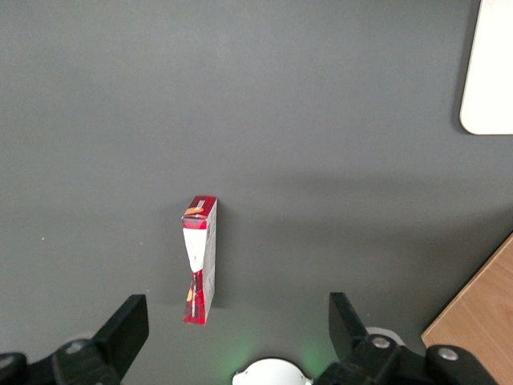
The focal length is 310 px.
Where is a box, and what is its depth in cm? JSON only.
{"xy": [199, 259], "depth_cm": 50.8}
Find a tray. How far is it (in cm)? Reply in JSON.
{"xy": [488, 71], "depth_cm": 48.1}
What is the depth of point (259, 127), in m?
0.54
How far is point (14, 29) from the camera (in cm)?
51.4
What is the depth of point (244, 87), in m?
0.52
